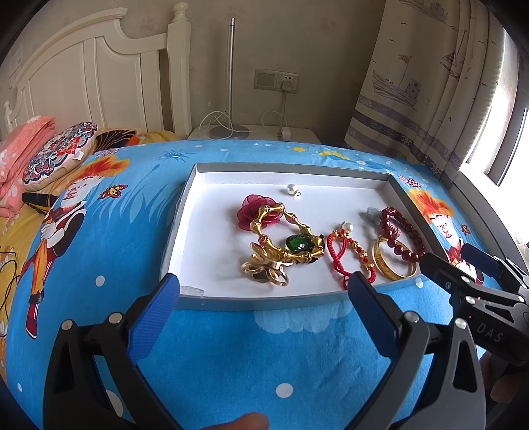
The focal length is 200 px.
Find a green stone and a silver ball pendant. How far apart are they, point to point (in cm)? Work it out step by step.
Green stone: pixel (296, 244), depth ≈ 19.3 cm
Silver ball pendant: pixel (346, 226), depth ≈ 21.4 cm
Difference in the image plane ≈ 6.2 cm
Depth difference = 21.4 - 19.3 = 2.1 cm
Straight-line distance = √(difference in the image plane² + depth difference²) = √(6.2² + 2.1²) = 6.5 cm
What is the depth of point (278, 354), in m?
0.130
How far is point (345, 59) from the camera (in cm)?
60.7
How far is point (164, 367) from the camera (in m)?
0.111
